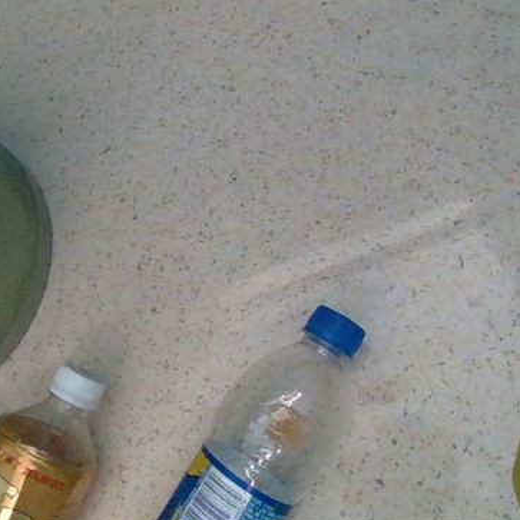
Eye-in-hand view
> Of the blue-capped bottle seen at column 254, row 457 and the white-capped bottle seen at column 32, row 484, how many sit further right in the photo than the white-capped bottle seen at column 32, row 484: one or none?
One.
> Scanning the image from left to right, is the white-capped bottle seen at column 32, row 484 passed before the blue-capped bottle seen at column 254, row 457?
Yes.
